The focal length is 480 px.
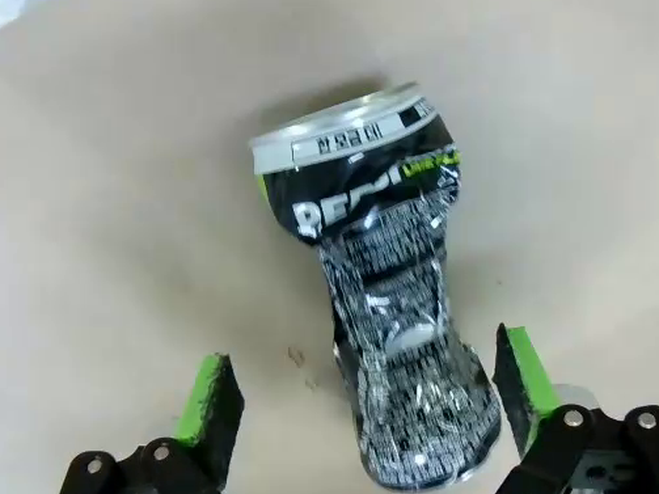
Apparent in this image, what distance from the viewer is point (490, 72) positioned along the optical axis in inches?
6.21

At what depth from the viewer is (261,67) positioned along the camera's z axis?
15.6cm

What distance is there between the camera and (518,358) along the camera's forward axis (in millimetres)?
120

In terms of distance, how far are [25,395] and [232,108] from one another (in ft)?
0.578

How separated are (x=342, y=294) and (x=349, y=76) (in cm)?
7.7

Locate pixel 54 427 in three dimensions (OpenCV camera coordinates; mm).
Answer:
(-141, 94, 204)

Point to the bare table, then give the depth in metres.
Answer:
(81, 236), 0.173 metres

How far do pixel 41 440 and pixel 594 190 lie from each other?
0.293m

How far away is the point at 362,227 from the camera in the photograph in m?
0.123

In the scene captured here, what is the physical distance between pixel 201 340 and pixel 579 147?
0.560 ft

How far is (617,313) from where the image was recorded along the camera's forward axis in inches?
7.47

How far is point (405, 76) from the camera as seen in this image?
0.518 feet

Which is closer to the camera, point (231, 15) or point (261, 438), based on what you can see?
point (231, 15)

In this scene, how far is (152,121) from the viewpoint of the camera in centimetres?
16.0

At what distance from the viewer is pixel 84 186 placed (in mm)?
167

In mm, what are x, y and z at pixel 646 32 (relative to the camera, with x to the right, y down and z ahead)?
(131, -88, 151)

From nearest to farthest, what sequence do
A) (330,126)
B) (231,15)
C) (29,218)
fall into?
(330,126) → (231,15) → (29,218)

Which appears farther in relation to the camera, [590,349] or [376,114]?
[590,349]
